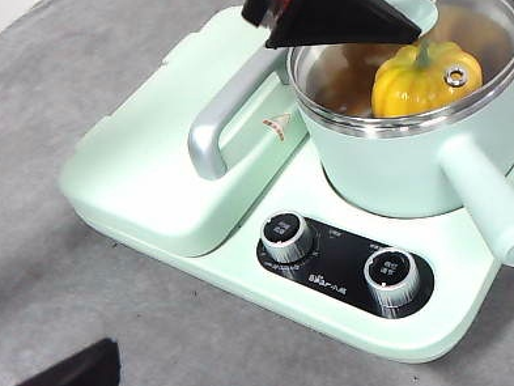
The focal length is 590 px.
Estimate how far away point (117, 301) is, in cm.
50.0
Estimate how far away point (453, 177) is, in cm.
35.2
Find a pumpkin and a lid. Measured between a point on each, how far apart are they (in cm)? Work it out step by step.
Pumpkin: at (419, 80), depth ~ 41.5 cm
Lid: at (483, 16), depth ~ 39.0 cm
Offset in the image plane ~ 5.3 cm
Depth offset = 41.5 - 39.0 = 2.5 cm
Total distance = sqrt(offset in the image plane**2 + depth offset**2) = sqrt(5.3**2 + 2.5**2) = 5.9 cm
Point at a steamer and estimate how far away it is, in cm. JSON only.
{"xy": [419, 164], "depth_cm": 36.5}
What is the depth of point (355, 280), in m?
0.386
